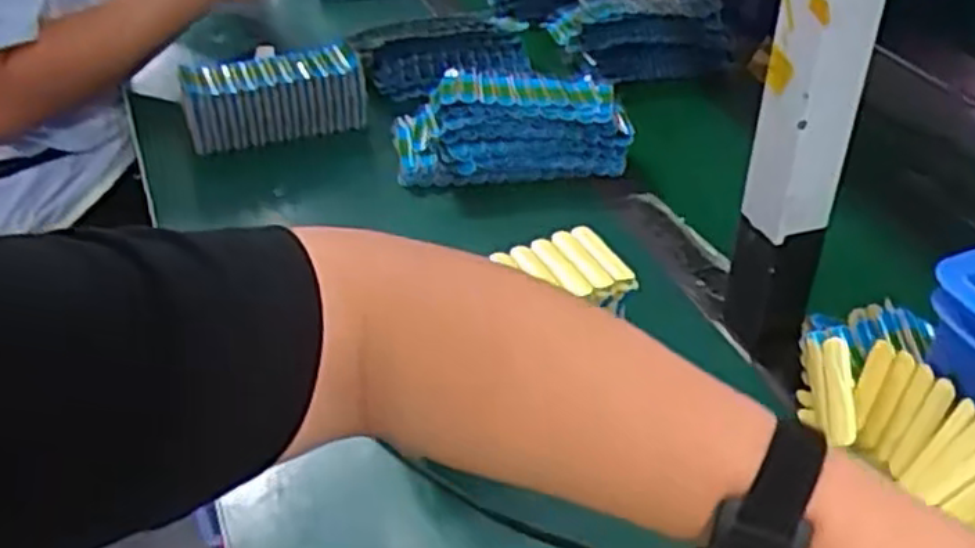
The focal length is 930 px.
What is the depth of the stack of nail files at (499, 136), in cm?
82.5
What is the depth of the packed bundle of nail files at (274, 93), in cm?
82.9
